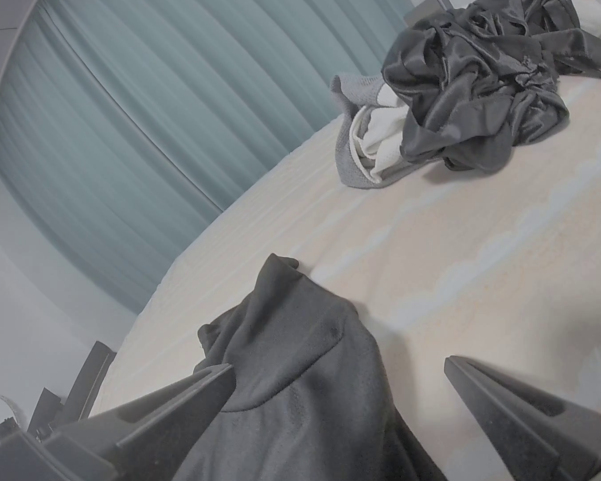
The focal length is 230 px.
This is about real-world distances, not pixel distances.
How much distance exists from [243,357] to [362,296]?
100mm

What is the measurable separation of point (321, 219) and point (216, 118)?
4.269 feet

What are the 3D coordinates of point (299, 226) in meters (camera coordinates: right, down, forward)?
(-0.001, -0.018, 0.299)

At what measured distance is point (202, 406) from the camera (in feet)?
0.222

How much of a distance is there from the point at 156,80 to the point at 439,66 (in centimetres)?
159.8

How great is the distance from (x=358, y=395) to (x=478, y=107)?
0.197m

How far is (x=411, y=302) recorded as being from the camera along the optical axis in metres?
0.111

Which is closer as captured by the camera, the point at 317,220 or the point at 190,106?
the point at 317,220

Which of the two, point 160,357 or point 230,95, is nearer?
point 160,357

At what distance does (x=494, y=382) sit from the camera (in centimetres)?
5.1

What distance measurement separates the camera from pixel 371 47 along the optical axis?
3.394 ft

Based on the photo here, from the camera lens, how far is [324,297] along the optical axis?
150 mm

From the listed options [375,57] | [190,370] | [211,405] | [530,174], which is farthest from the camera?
[375,57]

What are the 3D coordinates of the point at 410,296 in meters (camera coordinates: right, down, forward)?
(0.060, 0.031, 0.115)

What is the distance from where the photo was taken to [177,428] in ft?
0.177

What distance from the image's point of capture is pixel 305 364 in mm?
121

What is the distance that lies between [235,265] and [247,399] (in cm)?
26.4

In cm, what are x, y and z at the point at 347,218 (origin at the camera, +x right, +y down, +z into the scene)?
(4.6, -2.2, 22.4)

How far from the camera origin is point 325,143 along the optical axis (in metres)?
0.609

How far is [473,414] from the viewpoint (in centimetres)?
5.4

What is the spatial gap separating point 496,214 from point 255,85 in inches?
55.12

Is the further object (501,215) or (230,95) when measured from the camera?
(230,95)

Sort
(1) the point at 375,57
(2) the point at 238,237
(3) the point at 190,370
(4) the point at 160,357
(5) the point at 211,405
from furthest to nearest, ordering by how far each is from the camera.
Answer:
(1) the point at 375,57
(2) the point at 238,237
(4) the point at 160,357
(3) the point at 190,370
(5) the point at 211,405
